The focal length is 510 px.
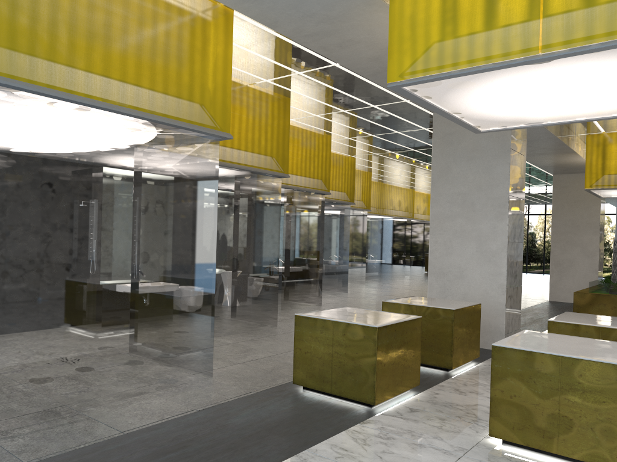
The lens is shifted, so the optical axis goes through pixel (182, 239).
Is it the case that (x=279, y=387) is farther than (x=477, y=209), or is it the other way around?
(x=477, y=209)

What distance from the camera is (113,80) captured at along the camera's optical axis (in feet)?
21.8

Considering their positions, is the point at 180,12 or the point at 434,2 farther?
the point at 180,12

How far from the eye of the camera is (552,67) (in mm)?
5359

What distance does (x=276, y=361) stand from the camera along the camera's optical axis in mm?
9515

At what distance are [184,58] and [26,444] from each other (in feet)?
18.1

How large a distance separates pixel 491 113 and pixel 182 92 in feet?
14.5

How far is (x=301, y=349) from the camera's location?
300 inches

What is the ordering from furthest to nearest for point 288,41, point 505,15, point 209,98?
point 288,41 → point 209,98 → point 505,15

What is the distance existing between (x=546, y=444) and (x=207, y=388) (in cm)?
412

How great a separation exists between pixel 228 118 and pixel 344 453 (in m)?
5.15

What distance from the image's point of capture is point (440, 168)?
39.4ft

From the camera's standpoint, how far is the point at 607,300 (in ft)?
53.2

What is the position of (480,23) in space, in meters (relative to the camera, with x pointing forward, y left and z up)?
(5.44, -3.15, 2.28)

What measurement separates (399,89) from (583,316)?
5449 mm

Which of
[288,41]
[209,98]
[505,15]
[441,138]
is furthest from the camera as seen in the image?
[441,138]

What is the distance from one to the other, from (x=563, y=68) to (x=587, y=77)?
0.50 m

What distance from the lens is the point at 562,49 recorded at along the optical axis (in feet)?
16.2

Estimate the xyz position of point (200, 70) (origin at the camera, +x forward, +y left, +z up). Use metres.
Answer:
(7.77, -0.27, 2.56)

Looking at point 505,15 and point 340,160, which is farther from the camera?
point 340,160

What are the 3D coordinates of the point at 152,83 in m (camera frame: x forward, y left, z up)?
(7.10, 0.43, 2.15)

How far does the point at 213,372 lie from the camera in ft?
28.1

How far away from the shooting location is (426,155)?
21.2 meters
